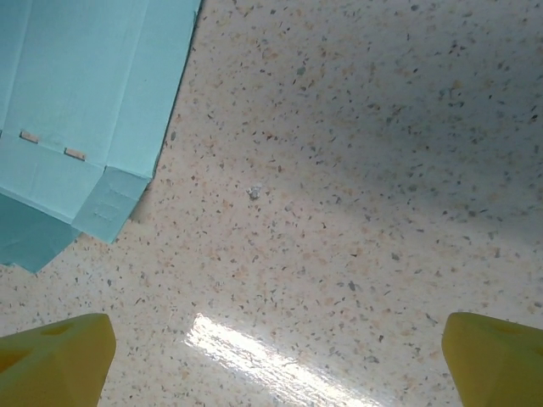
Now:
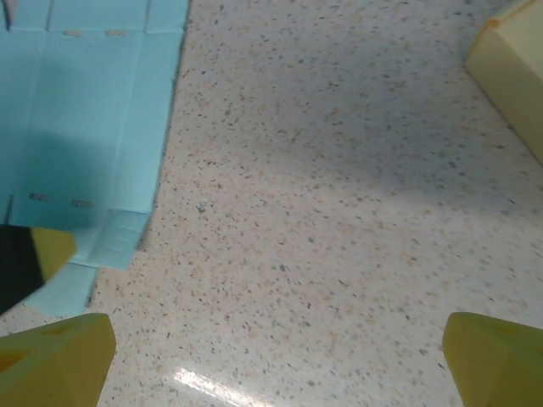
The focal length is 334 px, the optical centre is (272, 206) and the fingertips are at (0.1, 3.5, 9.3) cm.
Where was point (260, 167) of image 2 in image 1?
[337, 151]
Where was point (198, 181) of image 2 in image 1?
[252, 158]
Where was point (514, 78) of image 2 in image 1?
out of view
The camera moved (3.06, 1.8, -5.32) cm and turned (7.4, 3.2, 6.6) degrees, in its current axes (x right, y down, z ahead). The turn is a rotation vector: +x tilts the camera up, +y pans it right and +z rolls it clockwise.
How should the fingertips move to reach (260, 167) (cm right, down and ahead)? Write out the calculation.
In image 1: (337, 151)
Lens distortion: small
Without the rotation = (337, 151) rotated by (-7.4, -3.2, -6.6) degrees = (313, 189)
Disparity in x = 313 - 260 = 53 px
Pixels from centre = 313 - 272 = 41 px
Depth = (focal length × move right - pixels from centre × move ahead) / disparity = (334 × 3.06 - 41 × (-5.32)) / 53 = (1022.04 - (-218.12)) / 53 = 1240.16 / 53 = 23.4 cm
Right of the camera = (x - centre x) × depth / focal length = (260 - 272) × 23.4 / 334 = -0.8 cm
Down from the camera = (y - centre y) × depth / focal length = (167 - 206) × 23.4 / 334 = -2.7 cm
From the fingertips = (right, down, depth) - fingertips = (-0.8, -2.7, 23.4) - (0.1, 3.5, 9.3) = (-0.9, -6.2, 14.1) cm
Would the fingertips close on that exact spot? no
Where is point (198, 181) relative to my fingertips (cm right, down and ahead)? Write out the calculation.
In image 1: (252, 158)
Lens distortion: small
Without the rotation = (252, 158) rotated by (-7.4, -3.2, -6.6) degrees = (231, 205)
Disparity in x = 231 - 198 = 33 px
Pixels from centre = 231 - 272 = -41 px
Depth = (focal length × move right - pixels from centre × move ahead) / disparity = (334 × 3.06 - (-41) × (-5.32)) / 33 = (1022.04 - 218.12) / 33 = 803.92 / 33 = 24.4 cm
Right of the camera = (x - centre x) × depth / focal length = (198 - 272) × 24.4 / 334 = -5.4 cm
Down from the camera = (y - centre y) × depth / focal length = (181 - 206) × 24.4 / 334 = -1.8 cm
From the fingertips = (right, down, depth) - fingertips = (-5.4, -1.8, 24.4) - (0.1, 3.5, 9.3) = (-5.5, -5.3, 15.1) cm
Would the fingertips close on that exact spot? no
